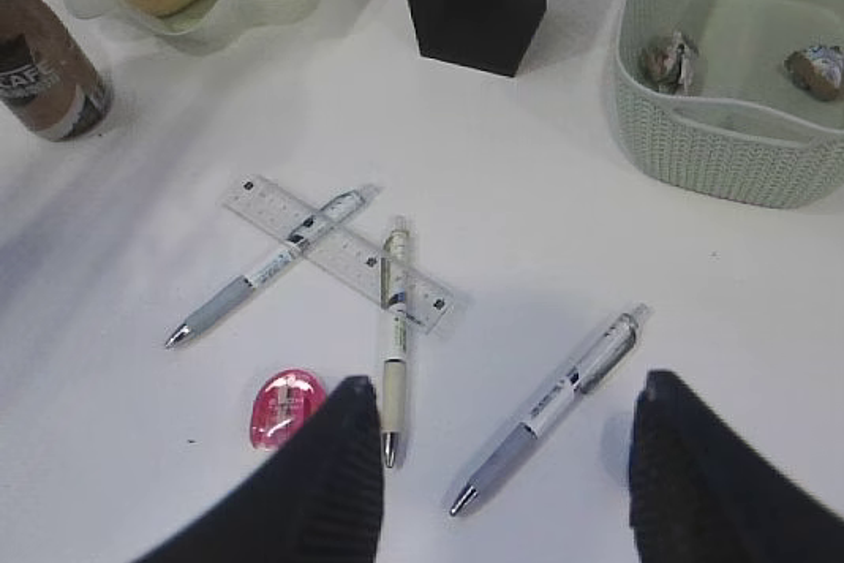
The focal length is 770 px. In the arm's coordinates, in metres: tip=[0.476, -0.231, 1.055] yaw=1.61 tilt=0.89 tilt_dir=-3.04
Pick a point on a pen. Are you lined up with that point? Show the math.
Pen: at (588, 372)
Spot straight below the gripper: (538, 549)
Error right in the image: about 0.030 m
Error up in the image: about 0.085 m
Image right, in the arm's axes = (cos(yaw), sin(yaw)) = (cos(1.61), sin(1.61)) = (-0.039, 0.999)
Image up, in the arm's axes = (-sin(yaw), cos(yaw)) = (-0.999, -0.039)
Move = error right * image right + error up * image up = 0.030 * (-0.039, 0.999) + 0.085 * (-0.999, -0.039) = (-0.086, 0.027) m
Target = tip + move = (0.476, -0.231) + (-0.086, 0.027) = (0.390, -0.204) m
Length of the move = sqrt((-0.086)^2 + 0.027^2) = 0.090 m
Lined up (within 0.02 m)? 0.090 >= 0.02, so no
